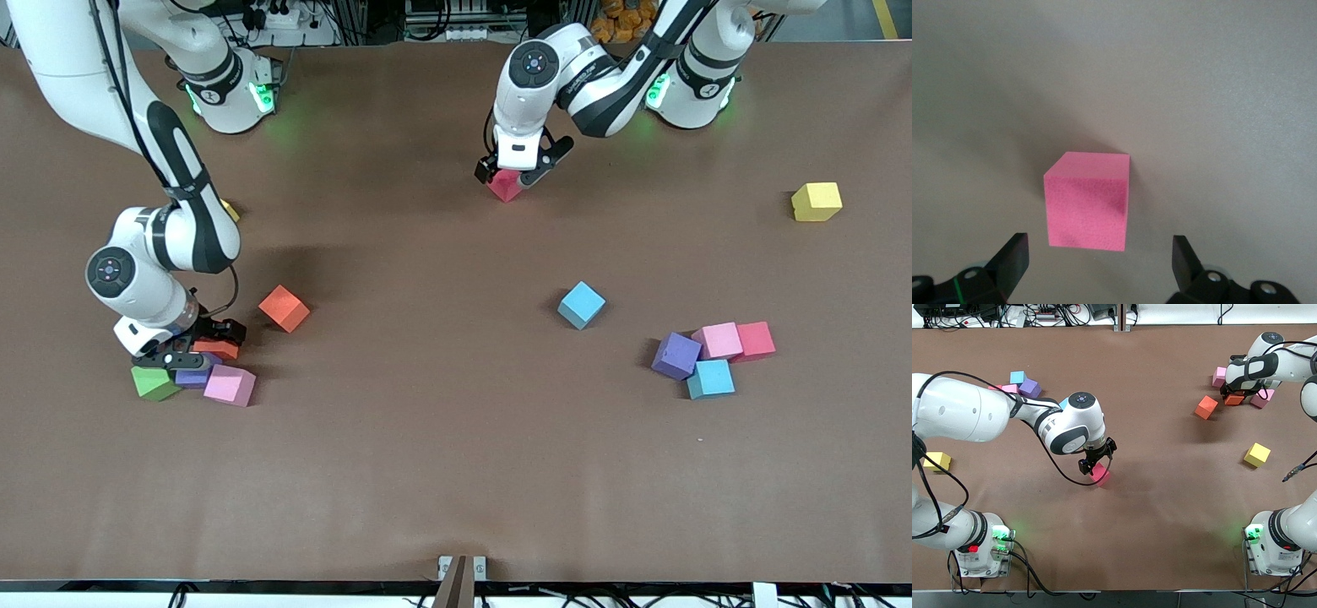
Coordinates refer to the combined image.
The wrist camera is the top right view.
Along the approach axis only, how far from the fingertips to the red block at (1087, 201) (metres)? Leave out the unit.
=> 0.007
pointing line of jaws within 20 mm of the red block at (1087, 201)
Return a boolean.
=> False
